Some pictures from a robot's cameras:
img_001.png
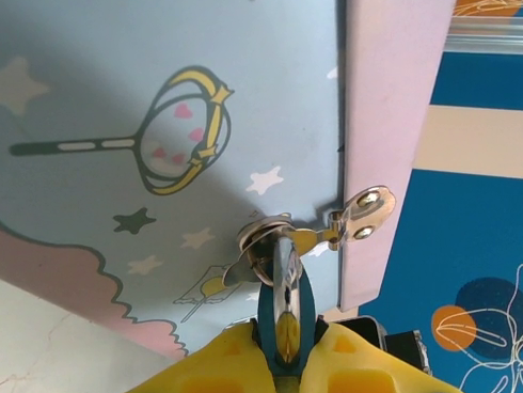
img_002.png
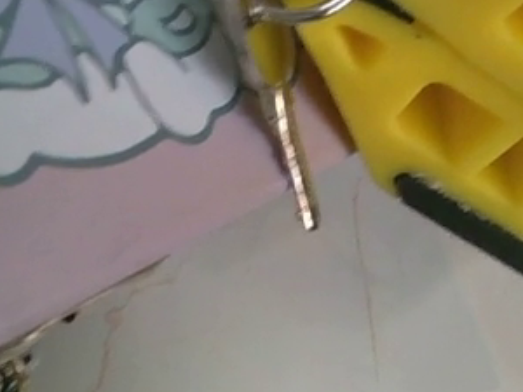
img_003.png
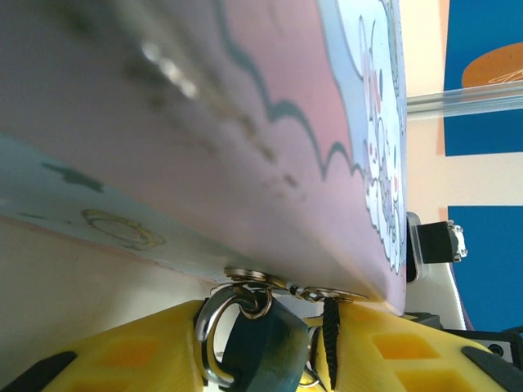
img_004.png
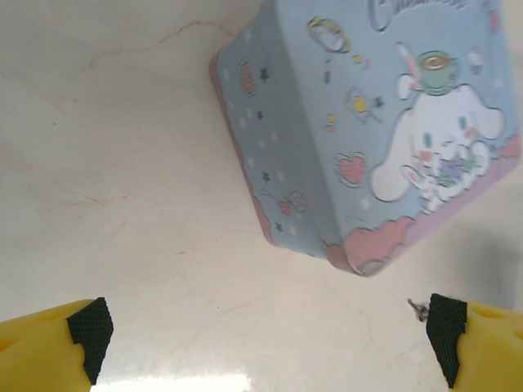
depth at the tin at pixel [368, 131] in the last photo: 5.6 inches.
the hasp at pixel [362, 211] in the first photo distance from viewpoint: 3.7 inches.
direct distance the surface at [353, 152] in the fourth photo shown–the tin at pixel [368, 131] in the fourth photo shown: 0.5 inches.
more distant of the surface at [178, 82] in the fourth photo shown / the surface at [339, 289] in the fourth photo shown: The surface at [339, 289] in the fourth photo shown.
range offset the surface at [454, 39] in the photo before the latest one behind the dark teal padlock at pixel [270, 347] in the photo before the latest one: 19.1 inches.
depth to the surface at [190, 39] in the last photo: 7.0 inches.
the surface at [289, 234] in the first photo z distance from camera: 3.6 inches.
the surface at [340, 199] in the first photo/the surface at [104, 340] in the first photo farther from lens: The surface at [104, 340] in the first photo.
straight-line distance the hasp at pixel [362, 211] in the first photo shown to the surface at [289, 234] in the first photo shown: 0.7 inches.
